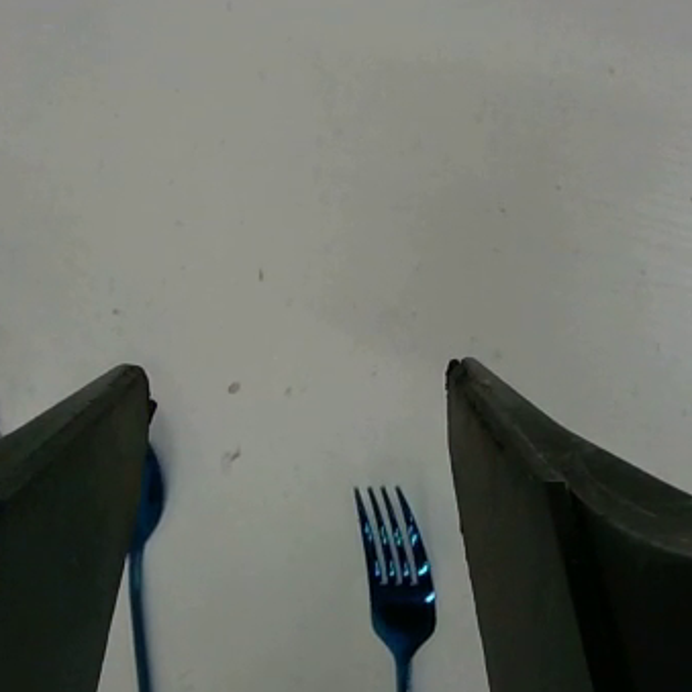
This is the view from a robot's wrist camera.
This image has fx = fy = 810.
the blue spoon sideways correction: left by 6.8 centimetres
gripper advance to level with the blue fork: 1.4 centimetres
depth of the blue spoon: 32.2 centimetres
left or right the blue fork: right
